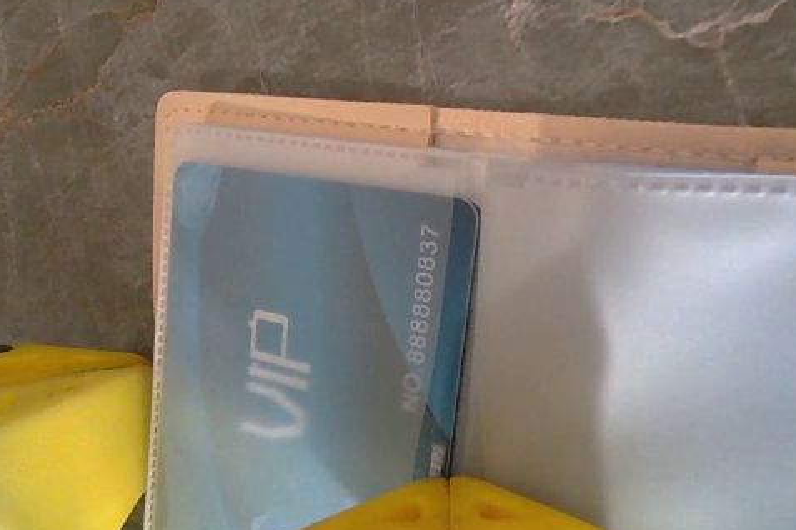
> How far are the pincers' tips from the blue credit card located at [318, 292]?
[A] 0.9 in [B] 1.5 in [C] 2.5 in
[B]
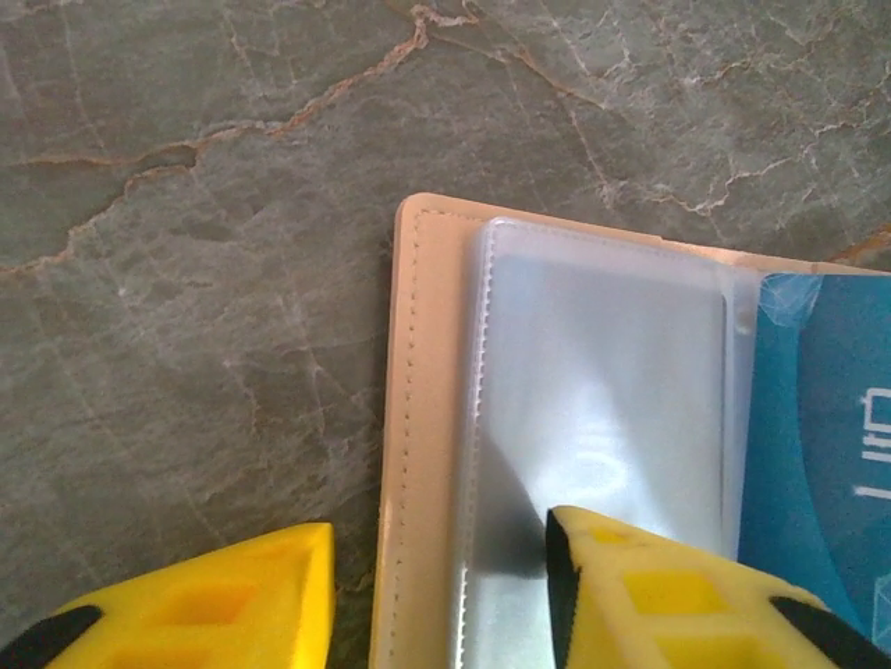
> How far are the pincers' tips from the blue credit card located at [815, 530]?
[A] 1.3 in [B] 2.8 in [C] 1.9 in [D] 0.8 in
[B]
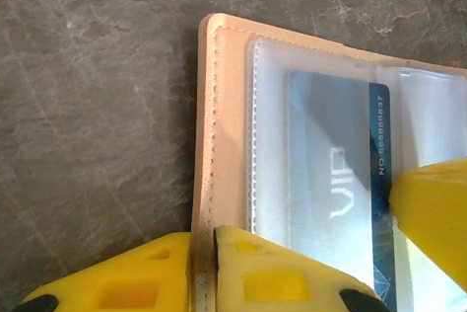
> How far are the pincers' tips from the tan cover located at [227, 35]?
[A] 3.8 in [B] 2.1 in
[B]
